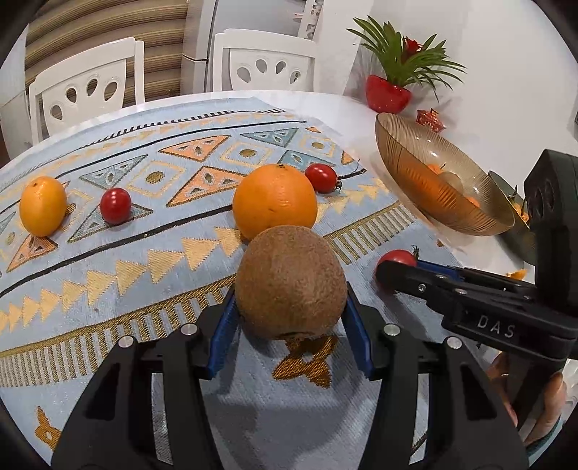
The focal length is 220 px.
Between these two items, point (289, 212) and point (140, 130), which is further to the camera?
point (140, 130)

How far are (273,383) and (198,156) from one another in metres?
0.21

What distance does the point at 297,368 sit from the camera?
107 mm

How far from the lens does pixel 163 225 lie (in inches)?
5.91

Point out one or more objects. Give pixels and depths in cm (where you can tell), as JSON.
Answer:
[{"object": "pale blue patterned cloth", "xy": [108, 289], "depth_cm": 10.7}, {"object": "plain white wall", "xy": [506, 43]}]

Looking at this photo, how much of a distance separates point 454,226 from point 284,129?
253mm

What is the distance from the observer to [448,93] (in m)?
0.48

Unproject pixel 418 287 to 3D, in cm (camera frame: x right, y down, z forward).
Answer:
(7.6, 3.3, 11.2)

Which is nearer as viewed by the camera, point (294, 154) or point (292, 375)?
point (292, 375)

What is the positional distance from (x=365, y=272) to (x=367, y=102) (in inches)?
26.31

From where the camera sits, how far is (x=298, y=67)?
0.57m

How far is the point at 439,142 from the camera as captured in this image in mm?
340

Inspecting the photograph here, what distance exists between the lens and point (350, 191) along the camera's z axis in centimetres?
22.5

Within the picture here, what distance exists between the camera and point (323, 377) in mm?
105

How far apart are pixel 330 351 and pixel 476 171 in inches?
16.74

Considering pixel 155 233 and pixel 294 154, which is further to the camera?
pixel 294 154

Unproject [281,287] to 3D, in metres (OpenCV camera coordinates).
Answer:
(-0.003, 0.022, 0.084)

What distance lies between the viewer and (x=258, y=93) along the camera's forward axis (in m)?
0.45
